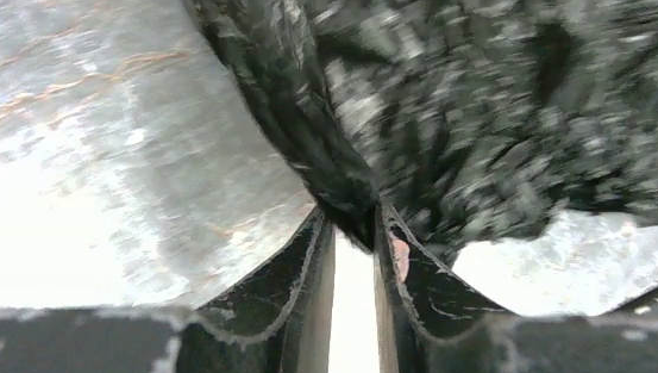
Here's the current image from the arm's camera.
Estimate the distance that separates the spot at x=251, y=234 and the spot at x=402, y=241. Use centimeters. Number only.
12.9
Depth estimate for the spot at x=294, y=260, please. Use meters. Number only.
0.102
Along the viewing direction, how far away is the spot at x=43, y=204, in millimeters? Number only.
203
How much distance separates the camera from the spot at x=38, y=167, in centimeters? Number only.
20.2
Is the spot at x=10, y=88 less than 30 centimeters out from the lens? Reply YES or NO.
YES
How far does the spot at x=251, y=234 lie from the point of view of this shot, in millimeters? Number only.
229
